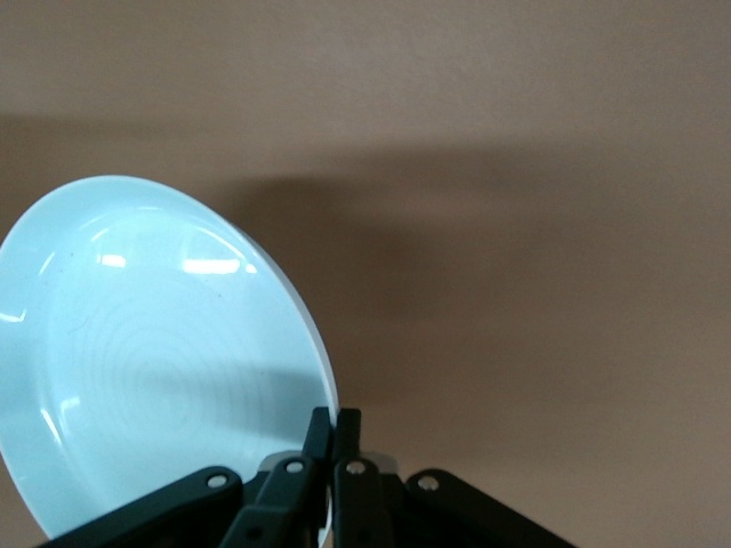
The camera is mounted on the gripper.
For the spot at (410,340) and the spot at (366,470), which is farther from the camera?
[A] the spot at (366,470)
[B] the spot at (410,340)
B
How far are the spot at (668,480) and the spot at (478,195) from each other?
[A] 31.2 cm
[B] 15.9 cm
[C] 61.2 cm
A
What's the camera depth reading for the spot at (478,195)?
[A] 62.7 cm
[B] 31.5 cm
B
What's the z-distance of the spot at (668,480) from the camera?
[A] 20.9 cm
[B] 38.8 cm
B
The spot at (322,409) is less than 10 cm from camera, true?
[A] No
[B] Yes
A
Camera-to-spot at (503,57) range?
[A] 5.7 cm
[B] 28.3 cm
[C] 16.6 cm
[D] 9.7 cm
B
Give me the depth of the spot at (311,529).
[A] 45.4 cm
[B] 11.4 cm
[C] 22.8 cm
B
